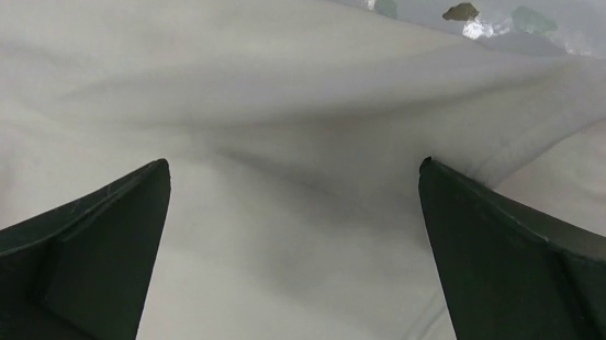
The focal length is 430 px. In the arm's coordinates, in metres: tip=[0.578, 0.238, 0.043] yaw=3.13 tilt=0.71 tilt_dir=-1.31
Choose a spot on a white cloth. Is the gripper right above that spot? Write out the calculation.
White cloth: at (97, 55)
Going straight down, the gripper lands at: (305, 154)
Gap right in the image ≈ -0.087 m
Gap up in the image ≈ 0.037 m
Image right, in the arm's axes = (cos(yaw), sin(yaw)) = (cos(3.13), sin(3.13)) = (-1.000, 0.012)
Image up, in the arm's axes = (-sin(yaw), cos(yaw)) = (-0.012, -1.000)
Move = gap right * image right + gap up * image up = -0.087 * (-1.000, 0.012) + 0.037 * (-0.012, -1.000) = (0.087, -0.038) m
Target = tip + move = (0.578, 0.238) + (0.087, -0.038) = (0.665, 0.200) m
Distance to move = sqrt(0.087^2 + (-0.038)^2) = 0.095 m
Lined up (within 0.02 m)? 0.095 >= 0.02, so no
